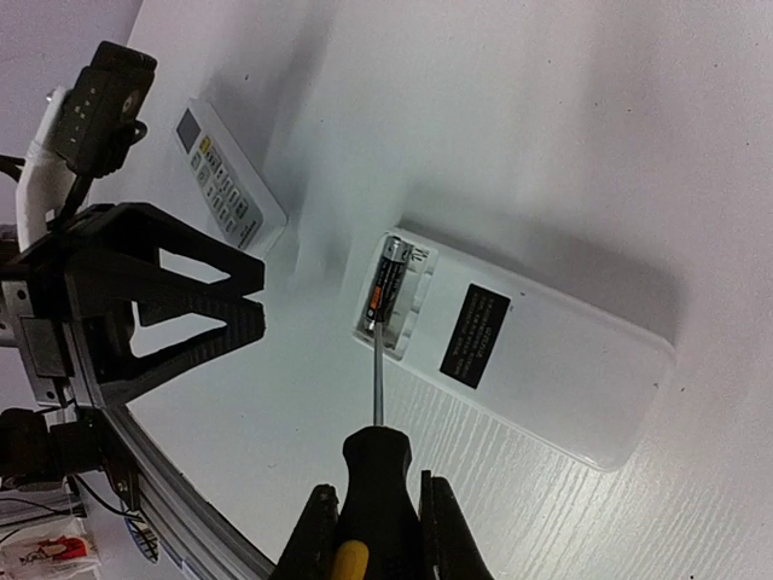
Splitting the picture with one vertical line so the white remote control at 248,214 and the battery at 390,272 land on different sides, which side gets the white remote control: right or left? Left.
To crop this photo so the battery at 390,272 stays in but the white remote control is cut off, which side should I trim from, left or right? Left.
